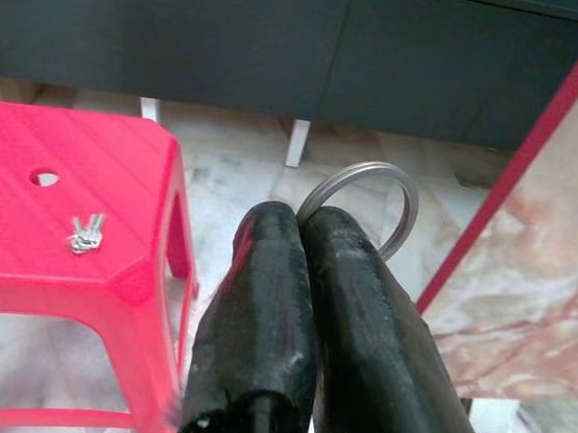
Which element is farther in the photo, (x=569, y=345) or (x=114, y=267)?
(x=569, y=345)

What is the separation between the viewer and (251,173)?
1222 millimetres

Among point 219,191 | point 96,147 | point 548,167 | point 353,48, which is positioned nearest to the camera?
point 548,167

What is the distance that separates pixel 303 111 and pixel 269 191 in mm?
269

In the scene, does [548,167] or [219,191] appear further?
[219,191]

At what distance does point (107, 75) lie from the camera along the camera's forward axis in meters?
0.92

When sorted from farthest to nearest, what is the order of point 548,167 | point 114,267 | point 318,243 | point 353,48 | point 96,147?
1. point 353,48
2. point 96,147
3. point 114,267
4. point 548,167
5. point 318,243

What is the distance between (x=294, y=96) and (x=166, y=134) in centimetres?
48.8

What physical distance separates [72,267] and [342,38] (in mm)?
721

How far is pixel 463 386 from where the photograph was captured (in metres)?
0.58

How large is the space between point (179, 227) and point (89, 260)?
1.080ft

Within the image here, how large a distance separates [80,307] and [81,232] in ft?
0.24

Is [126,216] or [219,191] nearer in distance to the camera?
[126,216]

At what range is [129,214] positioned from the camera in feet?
1.44

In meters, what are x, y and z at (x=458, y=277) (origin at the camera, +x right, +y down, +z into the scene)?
(0.157, 0.056, 0.401)

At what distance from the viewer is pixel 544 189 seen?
0.33 meters

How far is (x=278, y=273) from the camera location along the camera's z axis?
6.3cm

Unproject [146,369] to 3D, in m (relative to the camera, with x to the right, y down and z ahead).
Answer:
(-0.172, 0.184, 0.500)

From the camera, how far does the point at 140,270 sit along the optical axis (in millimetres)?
404

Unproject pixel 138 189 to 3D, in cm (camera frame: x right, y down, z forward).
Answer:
(-17.0, -3.0, 46.7)

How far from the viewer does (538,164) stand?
1.021 ft

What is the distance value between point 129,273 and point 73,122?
250 mm

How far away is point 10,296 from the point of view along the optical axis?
0.38 meters
